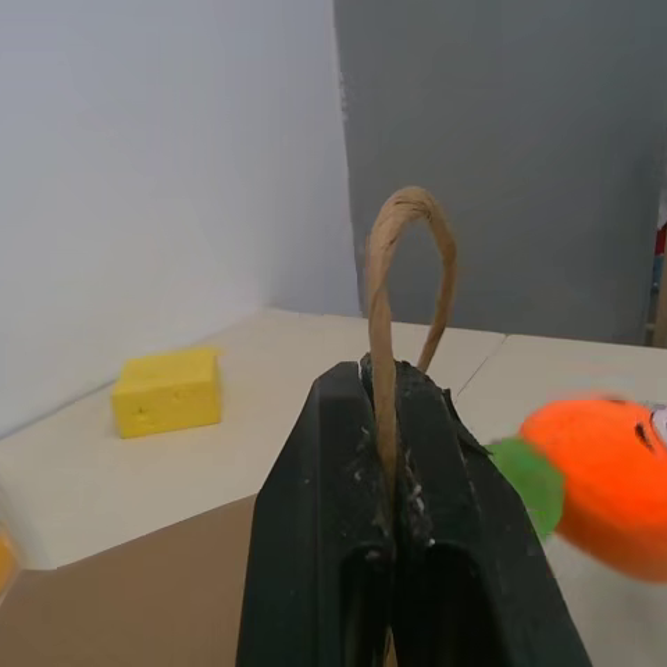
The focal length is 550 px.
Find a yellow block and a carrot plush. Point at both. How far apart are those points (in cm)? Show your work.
Yellow block: at (164, 392), depth ≈ 52.7 cm
Carrot plush: at (644, 473), depth ≈ 18.3 cm
Offset in the image plane ≈ 25.9 cm
Depth offset = 52.7 − 18.3 = 34.4 cm
Distance = √(offset in the image plane² + depth offset²) = √(25.9² + 34.4²) = 43.1 cm
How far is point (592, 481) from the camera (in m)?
0.186
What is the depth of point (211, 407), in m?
0.540
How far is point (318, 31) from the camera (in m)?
0.861
